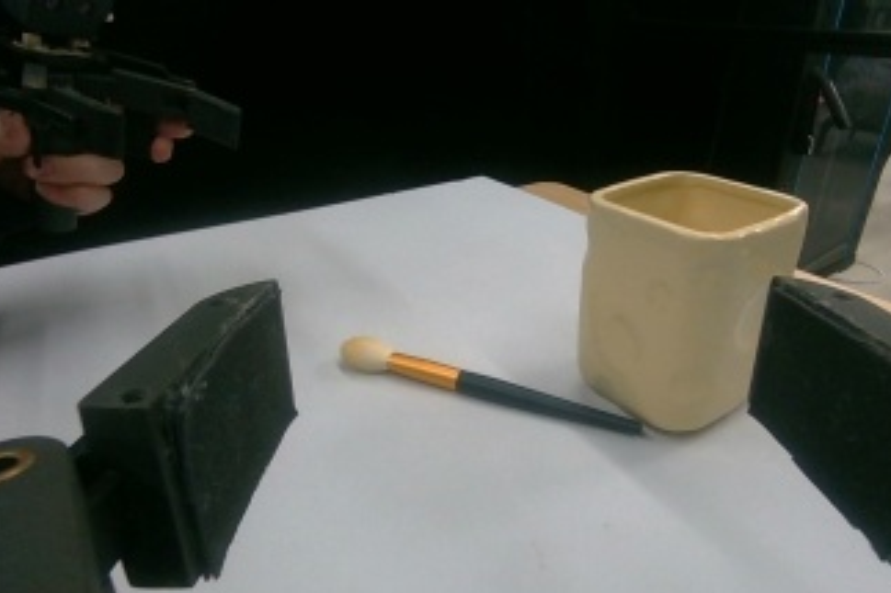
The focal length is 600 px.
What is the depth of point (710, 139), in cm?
149.7
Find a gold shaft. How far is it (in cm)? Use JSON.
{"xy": [426, 370], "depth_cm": 34.5}
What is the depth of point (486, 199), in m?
0.655
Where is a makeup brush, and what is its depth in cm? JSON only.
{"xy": [368, 354], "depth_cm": 35.5}
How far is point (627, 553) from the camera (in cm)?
24.2
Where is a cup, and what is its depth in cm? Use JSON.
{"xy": [696, 235], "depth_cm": 24.9}
